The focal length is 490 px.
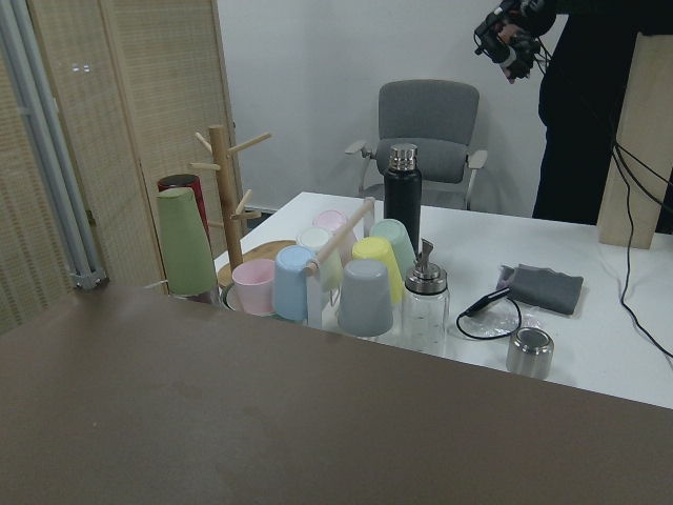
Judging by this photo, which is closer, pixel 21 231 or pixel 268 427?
pixel 268 427

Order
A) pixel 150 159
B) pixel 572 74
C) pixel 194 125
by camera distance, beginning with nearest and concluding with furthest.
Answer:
1. pixel 572 74
2. pixel 150 159
3. pixel 194 125

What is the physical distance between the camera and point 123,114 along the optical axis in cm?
147.1

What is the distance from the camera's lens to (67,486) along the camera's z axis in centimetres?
42.0

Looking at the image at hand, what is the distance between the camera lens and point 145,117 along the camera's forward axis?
1.551 metres

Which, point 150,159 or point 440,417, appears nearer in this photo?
point 440,417

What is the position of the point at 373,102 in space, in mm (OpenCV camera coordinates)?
(180, -749, 2400)

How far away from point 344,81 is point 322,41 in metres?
0.211

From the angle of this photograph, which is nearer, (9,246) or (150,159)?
(9,246)

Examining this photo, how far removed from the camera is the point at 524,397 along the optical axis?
1.626 ft

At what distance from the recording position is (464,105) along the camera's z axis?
6.871 feet

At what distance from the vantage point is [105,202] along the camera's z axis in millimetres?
1366

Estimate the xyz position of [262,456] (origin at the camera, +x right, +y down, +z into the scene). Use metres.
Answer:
(-0.068, 0.182, 0.442)

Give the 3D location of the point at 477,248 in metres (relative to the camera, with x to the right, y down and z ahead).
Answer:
(0.292, -0.013, 1.013)

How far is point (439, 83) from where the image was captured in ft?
6.951

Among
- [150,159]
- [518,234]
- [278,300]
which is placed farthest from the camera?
[150,159]

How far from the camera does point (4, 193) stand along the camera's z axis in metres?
1.097

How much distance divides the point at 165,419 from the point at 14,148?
0.907 meters

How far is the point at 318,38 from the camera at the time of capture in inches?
92.74

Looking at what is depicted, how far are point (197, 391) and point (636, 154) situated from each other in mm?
887

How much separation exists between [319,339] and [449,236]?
0.566 m

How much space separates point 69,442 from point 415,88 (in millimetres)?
2009

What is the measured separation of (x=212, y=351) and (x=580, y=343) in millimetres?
534
